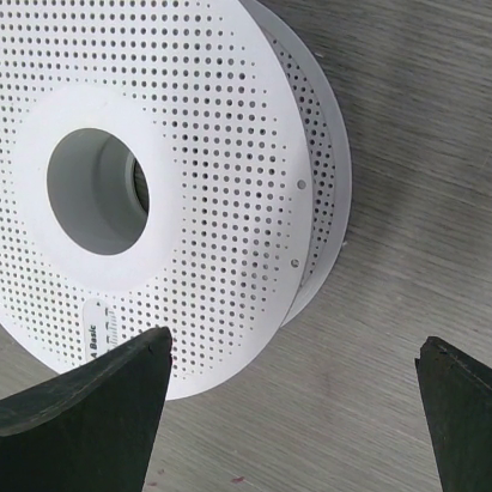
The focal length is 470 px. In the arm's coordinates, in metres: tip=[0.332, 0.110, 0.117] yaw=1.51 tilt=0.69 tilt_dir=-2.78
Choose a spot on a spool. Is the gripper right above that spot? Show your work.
Spool: pixel (216, 180)
Where the gripper would land: (359, 274)
Gap right in the image ≈ -0.044 m
Gap up in the image ≈ 0.049 m
Image right, in the arm's axes = (cos(yaw), sin(yaw)) = (cos(1.51), sin(1.51)) = (0.061, 0.998)
Image up, in the arm's axes = (-sin(yaw), cos(yaw)) = (-0.998, 0.061)
Move = gap right × image right + gap up × image up = -0.044 × (0.061, 0.998) + 0.049 × (-0.998, 0.061) = (-0.052, -0.041) m
Target = tip + move = (0.332, 0.110) + (-0.052, -0.041) = (0.280, 0.069) m
Length of the move = √((-0.052)² + (-0.041)²) = 0.066 m
Lined up (within 0.02 m)? 0.066 ≥ 0.02, so no
